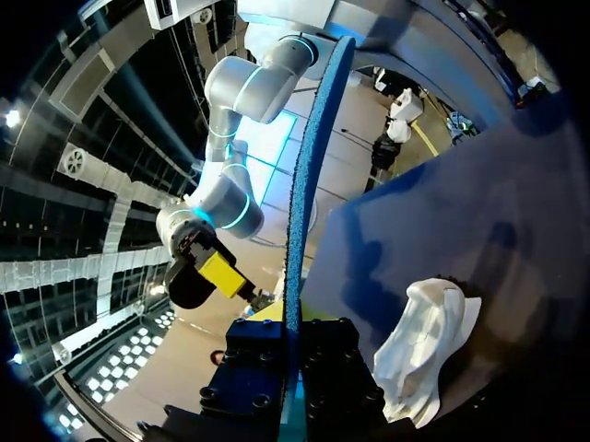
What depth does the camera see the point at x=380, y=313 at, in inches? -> 14.9 inches.
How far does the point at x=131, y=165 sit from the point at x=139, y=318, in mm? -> 5045 millimeters.
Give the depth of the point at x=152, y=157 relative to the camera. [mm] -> 4217 millimeters.
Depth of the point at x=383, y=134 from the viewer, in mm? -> 2107 millimeters.
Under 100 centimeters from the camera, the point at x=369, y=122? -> No.
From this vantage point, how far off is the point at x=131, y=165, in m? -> 3.563 meters.
